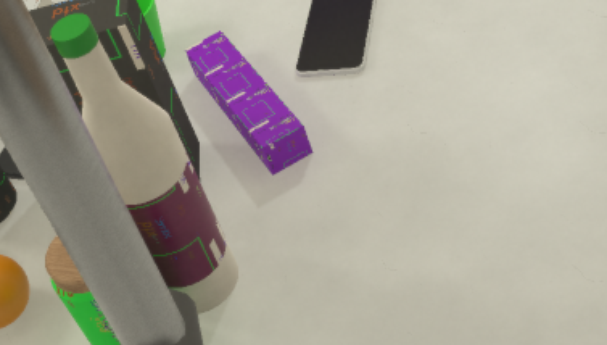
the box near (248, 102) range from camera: 99.6 cm.
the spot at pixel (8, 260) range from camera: 90.9 cm.
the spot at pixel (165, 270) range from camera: 83.9 cm.
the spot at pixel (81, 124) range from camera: 56.0 cm.
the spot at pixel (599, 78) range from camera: 96.1 cm.
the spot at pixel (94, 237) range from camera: 59.7 cm.
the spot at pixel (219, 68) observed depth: 104.3 cm.
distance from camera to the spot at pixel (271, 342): 84.7 cm.
